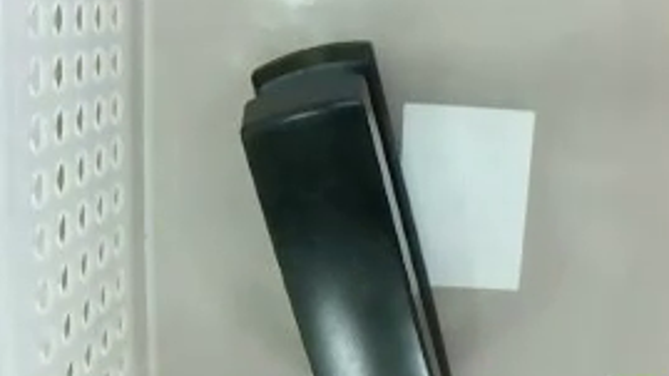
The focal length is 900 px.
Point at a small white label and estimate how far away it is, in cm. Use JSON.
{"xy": [466, 195], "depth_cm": 24.3}
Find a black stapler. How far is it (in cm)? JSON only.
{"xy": [356, 275], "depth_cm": 19.8}
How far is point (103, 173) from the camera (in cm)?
22.5
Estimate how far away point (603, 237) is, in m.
0.242
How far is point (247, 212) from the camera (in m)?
0.247
